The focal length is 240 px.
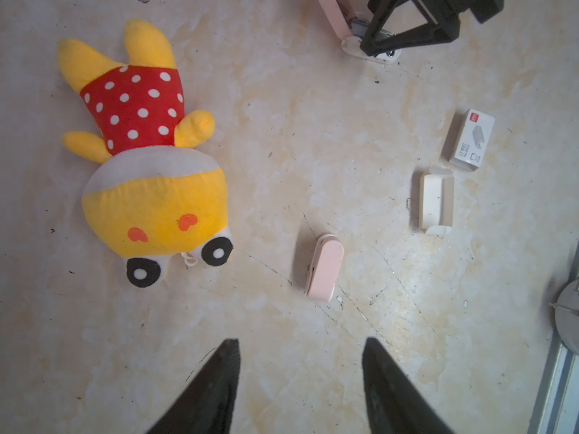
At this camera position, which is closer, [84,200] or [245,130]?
[84,200]

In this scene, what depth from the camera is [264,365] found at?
27.7cm

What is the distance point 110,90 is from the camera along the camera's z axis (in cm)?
22.1

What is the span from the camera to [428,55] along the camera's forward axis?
0.892 feet

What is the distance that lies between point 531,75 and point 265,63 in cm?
30.7

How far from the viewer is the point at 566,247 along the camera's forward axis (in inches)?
10.49

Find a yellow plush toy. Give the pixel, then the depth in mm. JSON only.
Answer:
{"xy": [147, 150], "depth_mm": 215}

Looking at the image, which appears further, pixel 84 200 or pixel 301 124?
pixel 301 124

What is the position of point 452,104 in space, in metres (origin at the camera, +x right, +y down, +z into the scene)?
(0.187, -0.120, 0.271)

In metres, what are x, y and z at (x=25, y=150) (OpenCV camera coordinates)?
(-0.293, -0.069, 0.287)

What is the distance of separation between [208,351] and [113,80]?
0.268 metres

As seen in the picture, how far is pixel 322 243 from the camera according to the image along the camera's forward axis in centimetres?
24.8

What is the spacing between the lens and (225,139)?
10.99 inches

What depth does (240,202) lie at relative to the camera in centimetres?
27.8

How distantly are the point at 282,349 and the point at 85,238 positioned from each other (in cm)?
24.8

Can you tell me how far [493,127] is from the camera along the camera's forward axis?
269mm

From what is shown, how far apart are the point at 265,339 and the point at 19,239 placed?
292 mm
